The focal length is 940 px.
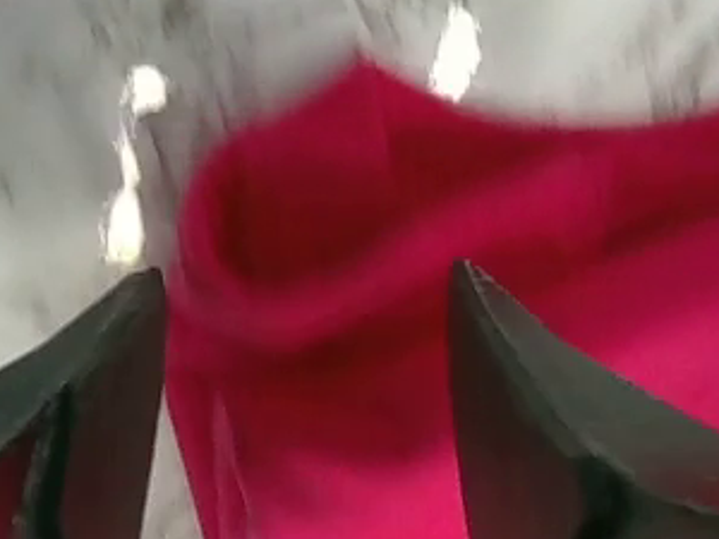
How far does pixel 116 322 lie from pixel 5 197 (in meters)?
0.050

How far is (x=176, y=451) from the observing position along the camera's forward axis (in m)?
0.204

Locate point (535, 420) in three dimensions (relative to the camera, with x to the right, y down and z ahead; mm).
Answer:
(16, 13, 88)

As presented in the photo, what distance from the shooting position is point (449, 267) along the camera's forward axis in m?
0.149

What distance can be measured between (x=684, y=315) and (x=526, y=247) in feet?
0.118

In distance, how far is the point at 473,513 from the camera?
12.4cm

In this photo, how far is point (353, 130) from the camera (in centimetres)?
16.1

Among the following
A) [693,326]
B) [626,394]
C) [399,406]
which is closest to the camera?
[626,394]

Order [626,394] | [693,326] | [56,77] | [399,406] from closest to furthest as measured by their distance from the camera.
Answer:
[626,394]
[56,77]
[399,406]
[693,326]

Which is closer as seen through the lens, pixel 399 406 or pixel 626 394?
pixel 626 394

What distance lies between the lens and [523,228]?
17.2 cm

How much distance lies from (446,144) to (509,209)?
0.053 feet

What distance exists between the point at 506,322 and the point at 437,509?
0.063 m

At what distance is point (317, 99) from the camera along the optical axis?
0.159m

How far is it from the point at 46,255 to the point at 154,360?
4.1cm

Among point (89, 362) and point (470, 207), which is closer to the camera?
point (89, 362)

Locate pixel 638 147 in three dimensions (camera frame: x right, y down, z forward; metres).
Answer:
(0.057, -0.025, 0.192)

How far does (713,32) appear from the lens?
0.617ft

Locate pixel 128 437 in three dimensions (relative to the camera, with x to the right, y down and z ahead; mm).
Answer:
(-28, 20, 113)

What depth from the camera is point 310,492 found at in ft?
0.505

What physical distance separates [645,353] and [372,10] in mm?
84

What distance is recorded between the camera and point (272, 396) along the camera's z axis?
157 millimetres

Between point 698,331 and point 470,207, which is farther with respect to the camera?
point 698,331
